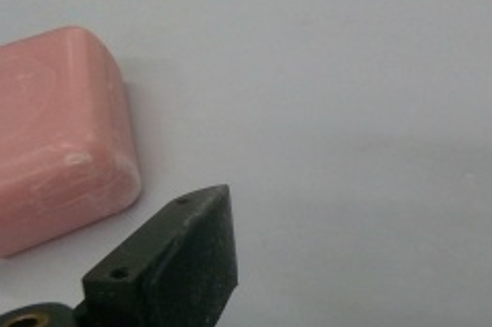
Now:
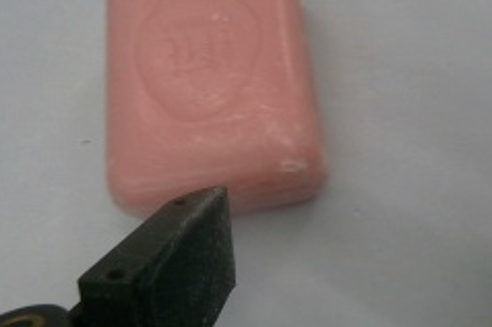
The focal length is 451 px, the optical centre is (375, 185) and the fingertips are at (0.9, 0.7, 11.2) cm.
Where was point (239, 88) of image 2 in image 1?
[35, 116]
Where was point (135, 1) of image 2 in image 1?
out of view
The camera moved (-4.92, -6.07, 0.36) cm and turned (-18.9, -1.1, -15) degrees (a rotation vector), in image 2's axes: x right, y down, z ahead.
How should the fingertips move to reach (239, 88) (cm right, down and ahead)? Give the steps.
Match in image 1: (35, 116)
Lens distortion: small
Corrected for the turn = (35, 116) rotated by (18.9, 1.1, 15) degrees = (52, -149)
Disparity in y = -149 − 88 = -237 px
Pixels from centre = -149 − 185 = -334 px
Depth = (focal length × move down − pixels from centre × move ahead) ÷ disparity = (451 × (-6.07) − (-334) × 0.36) ÷ (-237) = (-2737.57 − (-120.24)) ÷ (-237) = -2617.33 ÷ (-237) = 11.0 cm
Right of the camera = (x − centre x) × depth ÷ focal length = (239 − 375) × 11.0 ÷ 451 = -3.3 cm
Down from the camera = (y − centre y) × depth ÷ focal length = (88 − 185) × 11.0 ÷ 451 = -2.4 cm
From the fingertips = (right, down, depth) − fingertips = (-3.3, -2.4, 11.0) − (0.9, 0.7, 11.2) = (-4.2, -3.1, -0.2) cm
If I closed now, would that point be between the fingertips? no
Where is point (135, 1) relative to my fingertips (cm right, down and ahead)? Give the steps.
Match in image 1: out of view, so can't triangulate
Depth ≈ 11.8 cm
Right of the camera = (x − centre x) × depth ÷ focal length = (135 − 375) × 11.8 ÷ 451 = -6.3 cm
Down from the camera = (y − centre y) × depth ÷ focal length = (1 − 185) × 11.8 ÷ 451 = -4.8 cm
From the fingertips = (right, down, depth) − fingertips = (-6.3, -4.8, 11.8) − (0.9, 0.7, 11.2) = (-7.2, -5.5, 0.6) cm
If I closed now, would that point be between the fingertips? no
